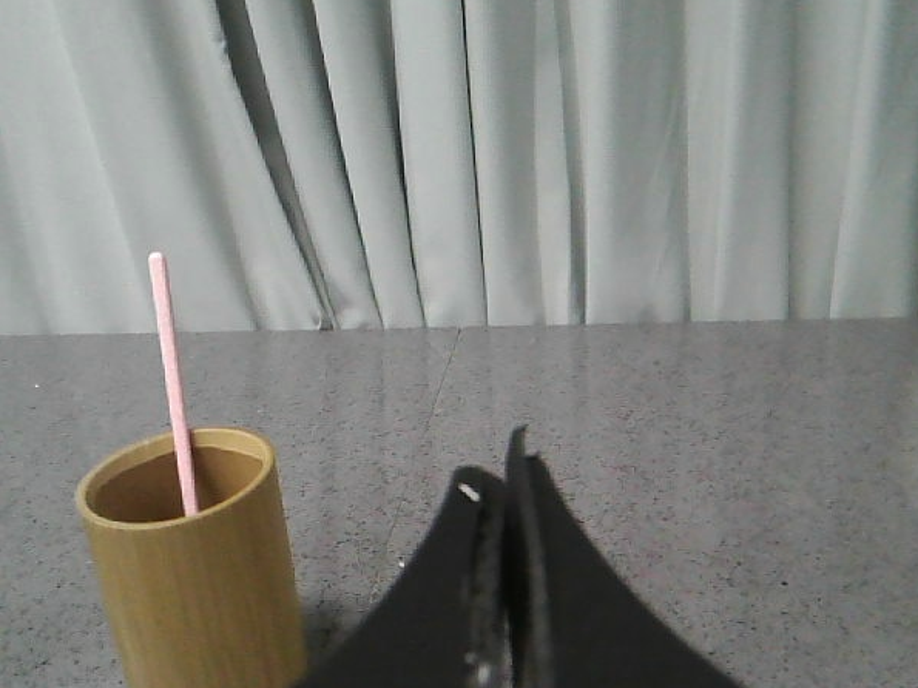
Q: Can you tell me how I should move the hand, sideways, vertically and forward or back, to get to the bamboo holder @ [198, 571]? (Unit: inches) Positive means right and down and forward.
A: [-5, 5, 6]
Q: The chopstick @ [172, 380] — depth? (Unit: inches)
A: 14
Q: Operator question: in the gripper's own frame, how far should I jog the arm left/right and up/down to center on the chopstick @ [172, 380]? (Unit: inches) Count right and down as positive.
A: [-6, 3]
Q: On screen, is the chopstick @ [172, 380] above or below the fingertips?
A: above
